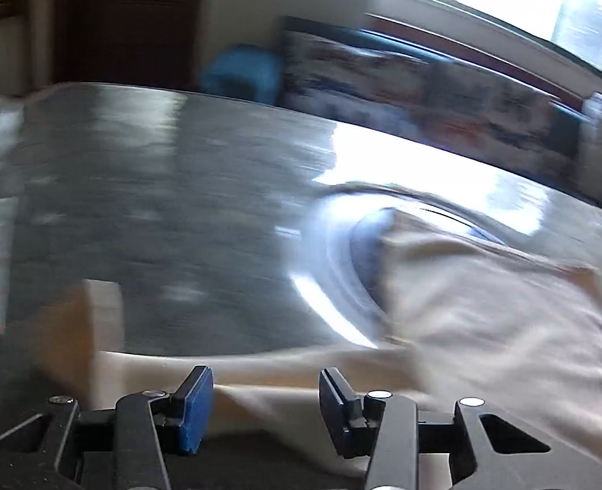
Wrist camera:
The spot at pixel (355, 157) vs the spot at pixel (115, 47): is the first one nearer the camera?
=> Yes.
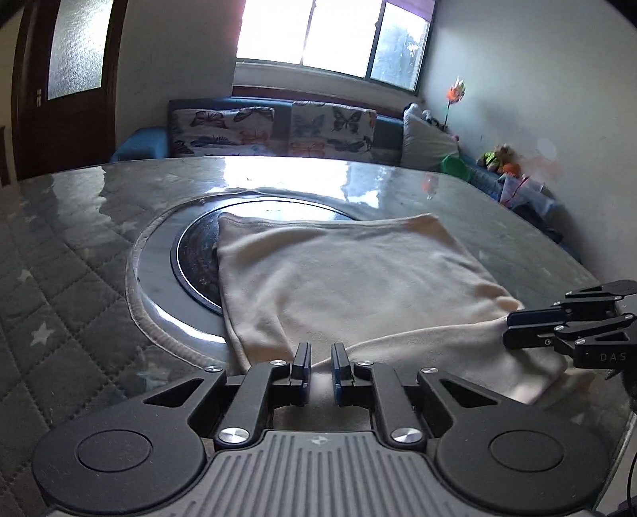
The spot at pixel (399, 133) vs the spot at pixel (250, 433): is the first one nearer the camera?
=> No.
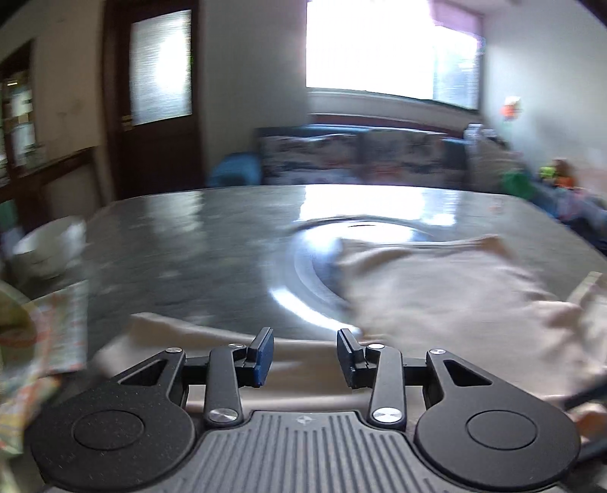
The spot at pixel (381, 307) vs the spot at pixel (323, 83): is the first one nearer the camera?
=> Yes.
